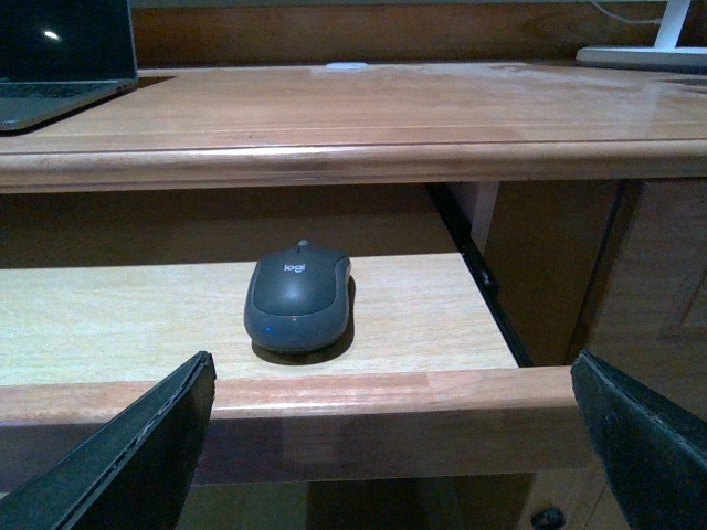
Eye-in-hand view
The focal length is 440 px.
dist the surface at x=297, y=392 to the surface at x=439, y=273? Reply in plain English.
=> About 15.3 cm apart.
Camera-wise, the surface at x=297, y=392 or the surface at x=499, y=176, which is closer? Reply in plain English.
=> The surface at x=297, y=392 is closest.
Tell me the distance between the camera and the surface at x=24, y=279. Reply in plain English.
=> The camera is 30.4 cm from the surface at x=24, y=279.
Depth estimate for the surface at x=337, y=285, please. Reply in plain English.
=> Maybe 24.4 cm.
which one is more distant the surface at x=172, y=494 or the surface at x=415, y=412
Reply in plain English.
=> Looks like the surface at x=415, y=412.
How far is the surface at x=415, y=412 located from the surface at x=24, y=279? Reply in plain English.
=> They're about 28.8 cm apart.
